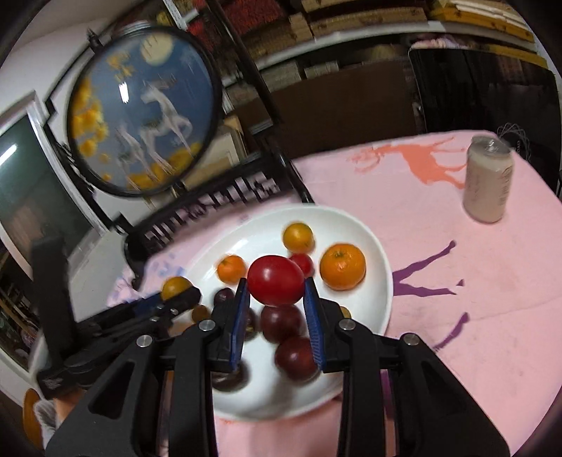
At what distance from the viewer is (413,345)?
0.200ft

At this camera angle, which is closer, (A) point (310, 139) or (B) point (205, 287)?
(B) point (205, 287)

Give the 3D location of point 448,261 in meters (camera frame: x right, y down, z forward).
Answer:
(0.172, 0.032, 0.167)

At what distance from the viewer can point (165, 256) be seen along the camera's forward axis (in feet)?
1.295

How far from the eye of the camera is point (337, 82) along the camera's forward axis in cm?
74.4

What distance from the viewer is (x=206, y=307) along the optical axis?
233 millimetres

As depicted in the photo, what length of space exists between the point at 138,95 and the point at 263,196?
28.4 cm

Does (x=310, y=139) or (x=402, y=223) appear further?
(x=310, y=139)

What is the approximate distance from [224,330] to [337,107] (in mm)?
982

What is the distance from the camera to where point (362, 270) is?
0.182 metres

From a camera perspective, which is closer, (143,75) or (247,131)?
(143,75)

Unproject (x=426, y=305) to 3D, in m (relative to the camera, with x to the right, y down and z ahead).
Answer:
(0.132, 0.068, 0.151)

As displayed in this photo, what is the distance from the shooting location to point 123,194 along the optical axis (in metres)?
0.319

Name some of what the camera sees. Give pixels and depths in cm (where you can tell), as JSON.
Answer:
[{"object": "pale can", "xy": [487, 180]}, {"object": "plate", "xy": [381, 299], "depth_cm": 15.4}, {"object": "red tomato", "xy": [275, 280], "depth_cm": 11.3}]

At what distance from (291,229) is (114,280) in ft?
4.204

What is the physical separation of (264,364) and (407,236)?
0.202m

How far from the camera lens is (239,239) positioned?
305mm

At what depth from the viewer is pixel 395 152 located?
1.125ft
